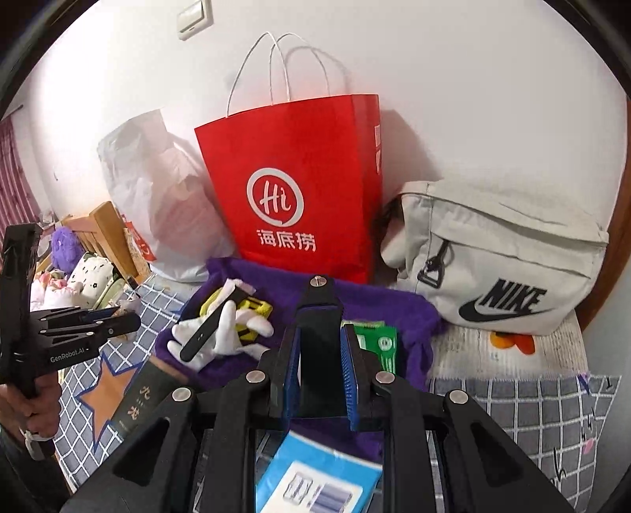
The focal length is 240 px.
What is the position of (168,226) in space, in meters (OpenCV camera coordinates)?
(-0.243, -0.067, 0.329)

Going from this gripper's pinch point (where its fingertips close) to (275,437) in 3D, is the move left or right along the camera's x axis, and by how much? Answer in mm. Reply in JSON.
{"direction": "left", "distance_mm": 50}

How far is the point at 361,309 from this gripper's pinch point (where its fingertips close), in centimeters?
20.5

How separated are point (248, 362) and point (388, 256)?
0.762 ft

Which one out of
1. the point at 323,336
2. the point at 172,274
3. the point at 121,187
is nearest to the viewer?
the point at 323,336

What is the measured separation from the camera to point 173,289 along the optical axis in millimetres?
421

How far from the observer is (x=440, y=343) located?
0.919 ft

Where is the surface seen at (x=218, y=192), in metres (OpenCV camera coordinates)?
(-0.154, -0.115, 0.330)

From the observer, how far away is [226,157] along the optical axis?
0.281 m

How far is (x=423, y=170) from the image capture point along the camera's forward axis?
317 millimetres

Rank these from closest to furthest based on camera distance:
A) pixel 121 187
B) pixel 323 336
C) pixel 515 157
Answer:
pixel 323 336 < pixel 515 157 < pixel 121 187

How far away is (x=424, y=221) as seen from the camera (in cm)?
26.1

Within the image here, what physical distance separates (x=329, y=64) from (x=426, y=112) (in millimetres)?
153

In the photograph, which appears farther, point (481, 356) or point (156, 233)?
point (156, 233)

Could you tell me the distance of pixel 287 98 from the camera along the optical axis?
31.0 cm

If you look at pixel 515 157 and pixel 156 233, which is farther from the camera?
pixel 156 233

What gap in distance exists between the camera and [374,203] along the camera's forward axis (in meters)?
0.309

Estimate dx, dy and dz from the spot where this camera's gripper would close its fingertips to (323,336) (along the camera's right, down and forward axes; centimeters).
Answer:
(0.0, -0.4, -1.3)

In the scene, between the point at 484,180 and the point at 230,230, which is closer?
the point at 484,180

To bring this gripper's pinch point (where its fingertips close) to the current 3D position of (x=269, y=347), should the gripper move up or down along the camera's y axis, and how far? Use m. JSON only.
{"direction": "down", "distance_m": 0.067}

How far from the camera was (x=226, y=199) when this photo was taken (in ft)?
1.092

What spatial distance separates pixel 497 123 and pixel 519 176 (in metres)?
0.087

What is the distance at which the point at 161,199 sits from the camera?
1.006ft

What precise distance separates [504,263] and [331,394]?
0.789 feet

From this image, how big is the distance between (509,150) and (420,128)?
140mm

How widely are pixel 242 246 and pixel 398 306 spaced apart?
10.45 inches

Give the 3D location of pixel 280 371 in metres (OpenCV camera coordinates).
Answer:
(-0.014, 0.036, 0.078)
